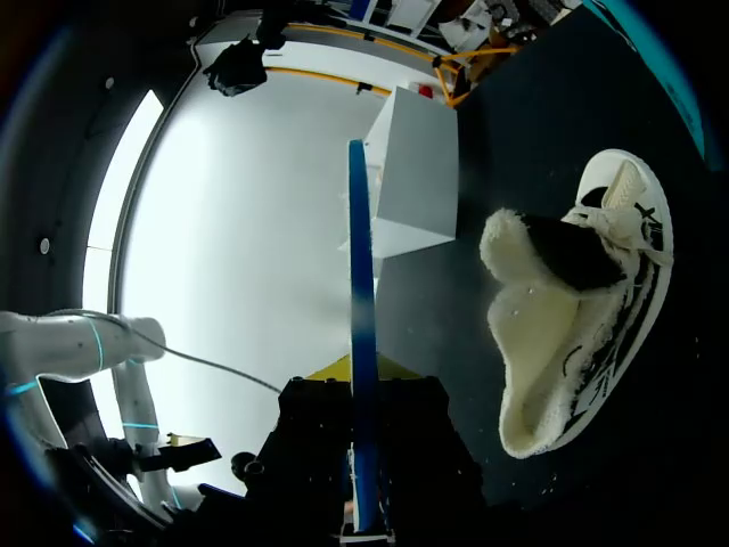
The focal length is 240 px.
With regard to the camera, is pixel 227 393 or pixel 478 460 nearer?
pixel 478 460

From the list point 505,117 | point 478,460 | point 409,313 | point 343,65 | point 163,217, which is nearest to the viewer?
point 478,460

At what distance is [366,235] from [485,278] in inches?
10.12

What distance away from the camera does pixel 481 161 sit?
1.058 ft

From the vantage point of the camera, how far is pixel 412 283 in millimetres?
503

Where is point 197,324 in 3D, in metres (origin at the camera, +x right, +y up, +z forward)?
(-1.191, -0.376, 1.369)

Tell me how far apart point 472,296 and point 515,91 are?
32.3 centimetres

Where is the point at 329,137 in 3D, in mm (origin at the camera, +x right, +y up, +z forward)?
(-270, 981, 1566)

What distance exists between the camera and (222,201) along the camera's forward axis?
4.632ft

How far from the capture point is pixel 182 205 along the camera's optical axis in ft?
4.376

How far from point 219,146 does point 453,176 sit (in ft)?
5.817

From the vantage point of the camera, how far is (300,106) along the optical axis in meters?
1.504

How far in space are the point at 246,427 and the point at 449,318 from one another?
1857 millimetres

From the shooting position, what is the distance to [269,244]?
1.503 m

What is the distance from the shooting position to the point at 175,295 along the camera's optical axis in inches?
52.30

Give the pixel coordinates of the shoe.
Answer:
(570, 331)

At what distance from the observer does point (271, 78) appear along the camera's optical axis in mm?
1434

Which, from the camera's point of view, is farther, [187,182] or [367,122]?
[367,122]

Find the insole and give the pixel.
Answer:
(361,286)
